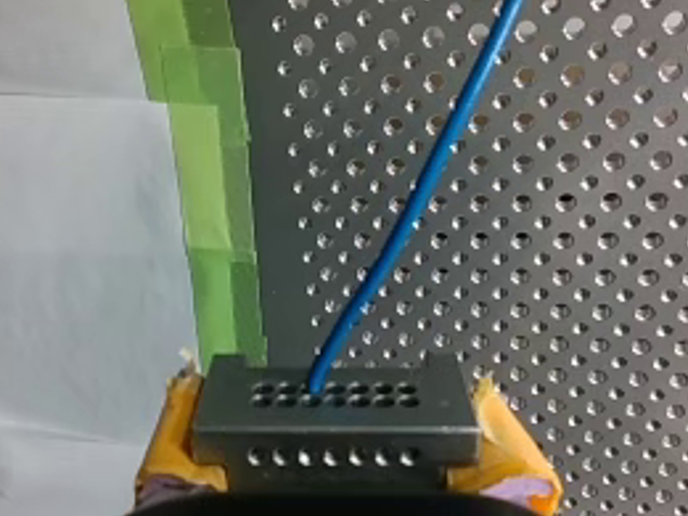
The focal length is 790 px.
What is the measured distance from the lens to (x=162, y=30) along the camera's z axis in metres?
0.39

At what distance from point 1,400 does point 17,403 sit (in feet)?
0.04

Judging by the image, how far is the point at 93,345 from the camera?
0.50 meters

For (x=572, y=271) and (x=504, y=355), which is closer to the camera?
(x=572, y=271)

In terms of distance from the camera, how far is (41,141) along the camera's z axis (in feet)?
1.41

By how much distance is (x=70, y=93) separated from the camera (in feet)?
1.35

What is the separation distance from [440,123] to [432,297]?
9.5 cm

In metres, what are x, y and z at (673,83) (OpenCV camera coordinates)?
(0.142, -0.075, 0.353)

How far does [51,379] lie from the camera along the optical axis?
52.5 centimetres

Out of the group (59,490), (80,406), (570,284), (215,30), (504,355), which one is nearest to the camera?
(215,30)

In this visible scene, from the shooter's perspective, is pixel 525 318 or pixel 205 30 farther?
pixel 525 318

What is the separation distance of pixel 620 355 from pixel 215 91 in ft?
0.81

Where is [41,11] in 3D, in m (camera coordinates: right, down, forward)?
(-0.149, -0.121, 0.395)

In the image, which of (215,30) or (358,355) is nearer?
(215,30)

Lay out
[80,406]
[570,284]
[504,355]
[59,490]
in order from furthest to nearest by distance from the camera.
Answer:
[59,490]
[80,406]
[504,355]
[570,284]

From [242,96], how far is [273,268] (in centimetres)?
9.5

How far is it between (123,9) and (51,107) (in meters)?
0.07

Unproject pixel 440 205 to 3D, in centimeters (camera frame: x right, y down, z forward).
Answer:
(4.9, -2.7, 40.5)

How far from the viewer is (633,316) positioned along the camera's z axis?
407 mm

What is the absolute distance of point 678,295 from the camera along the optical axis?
0.40 m

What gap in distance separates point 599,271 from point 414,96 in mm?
129

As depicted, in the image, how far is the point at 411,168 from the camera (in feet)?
1.29

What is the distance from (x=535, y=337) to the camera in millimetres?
424
